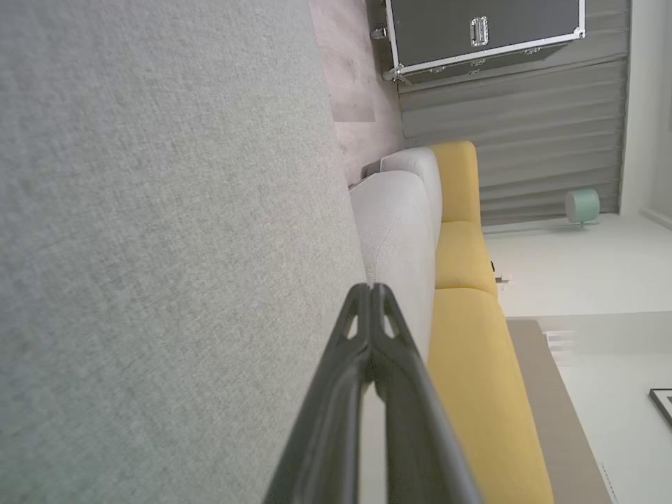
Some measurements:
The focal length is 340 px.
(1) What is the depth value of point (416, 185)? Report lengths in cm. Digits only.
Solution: 136.8
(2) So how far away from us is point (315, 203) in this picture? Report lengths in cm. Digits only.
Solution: 27.0
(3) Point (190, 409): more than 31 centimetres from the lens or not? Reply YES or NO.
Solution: NO
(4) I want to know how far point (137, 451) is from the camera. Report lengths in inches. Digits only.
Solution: 4.5
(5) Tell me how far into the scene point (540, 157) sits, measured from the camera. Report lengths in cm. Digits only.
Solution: 310.4
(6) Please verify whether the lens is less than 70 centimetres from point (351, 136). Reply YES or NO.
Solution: NO
